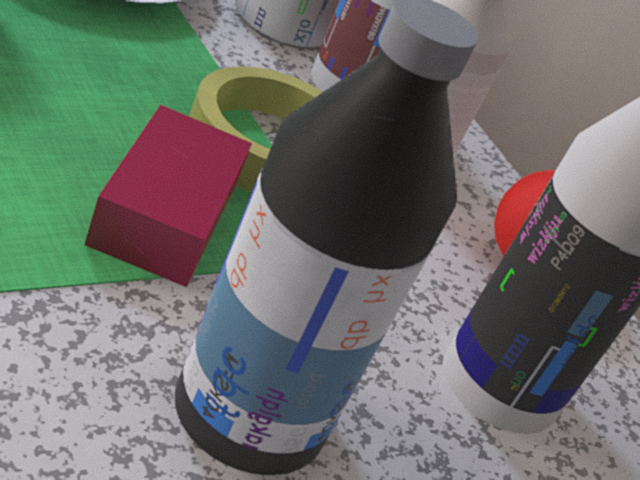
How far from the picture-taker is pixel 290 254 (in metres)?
0.37

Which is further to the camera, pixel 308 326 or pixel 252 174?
pixel 252 174

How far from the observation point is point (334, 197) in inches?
13.78

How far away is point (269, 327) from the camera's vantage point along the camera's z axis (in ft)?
1.26

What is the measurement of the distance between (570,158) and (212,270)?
0.18 metres

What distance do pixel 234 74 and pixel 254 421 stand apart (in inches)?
10.50

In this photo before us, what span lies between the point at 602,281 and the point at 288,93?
256 millimetres

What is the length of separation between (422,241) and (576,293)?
117 millimetres

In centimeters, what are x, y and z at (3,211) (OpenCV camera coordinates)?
(-14.8, -1.3, 49.5)

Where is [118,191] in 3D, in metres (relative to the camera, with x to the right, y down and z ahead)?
(-0.093, -0.022, 0.487)

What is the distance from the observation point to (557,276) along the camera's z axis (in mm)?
455

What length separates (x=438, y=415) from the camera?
0.50 meters

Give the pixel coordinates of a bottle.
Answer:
[328, 249]

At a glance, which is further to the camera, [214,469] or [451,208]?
[214,469]

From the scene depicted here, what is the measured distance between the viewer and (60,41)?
2.048 feet

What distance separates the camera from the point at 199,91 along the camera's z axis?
1.935 ft

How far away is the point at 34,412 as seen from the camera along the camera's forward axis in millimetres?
415

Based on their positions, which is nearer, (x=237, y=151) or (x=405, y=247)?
(x=405, y=247)
